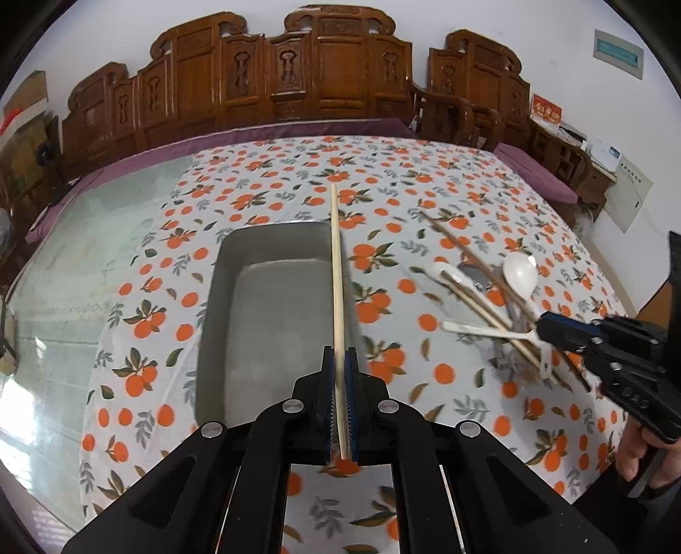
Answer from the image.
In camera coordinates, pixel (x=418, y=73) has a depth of 38.0 inches.
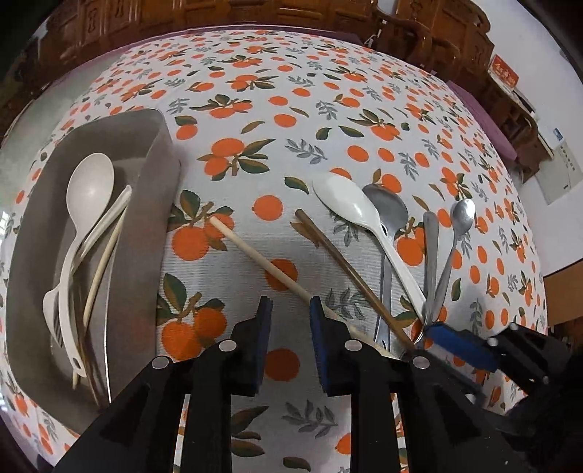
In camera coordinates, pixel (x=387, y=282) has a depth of 5.9 inches.
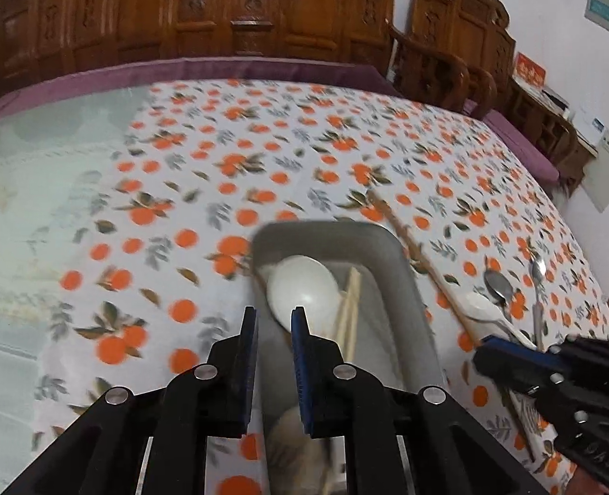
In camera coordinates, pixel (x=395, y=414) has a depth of 2.7 inches.
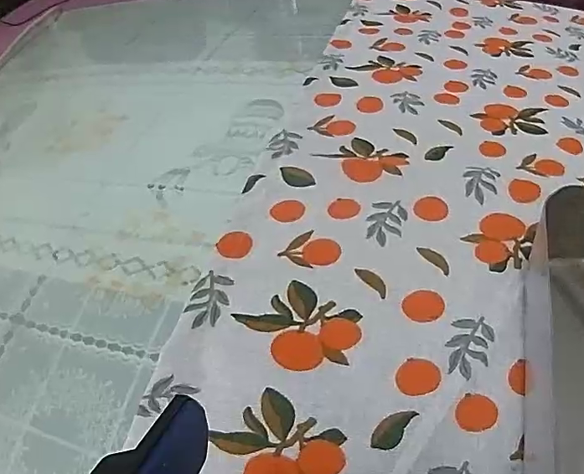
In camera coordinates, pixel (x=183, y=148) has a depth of 15.7 inches.
